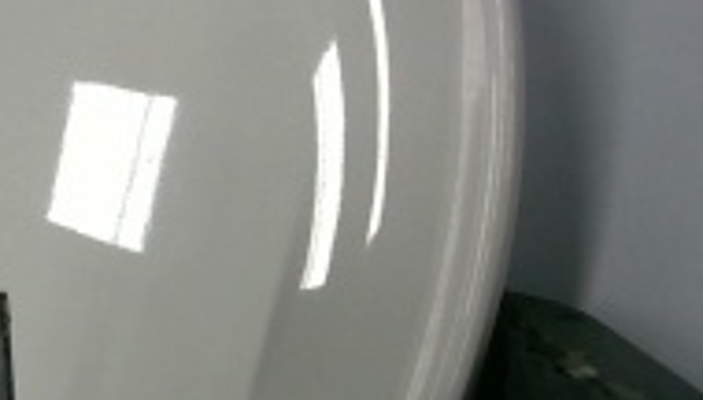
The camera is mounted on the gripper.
The distance from the white plate at column 179, row 90 to the surface at column 675, row 298 is 3.0in.
Along the camera's viewing axis, the surface at column 86, row 246 is 5.6in out.
Relative to the camera, the white plate at column 179, row 90 sits at a depth of 5.0in.
The surface at column 405, row 368 sits 3.8in from the camera.
Going straight from the surface at column 619, row 264 to the surface at column 86, row 246 covers 3.6in.
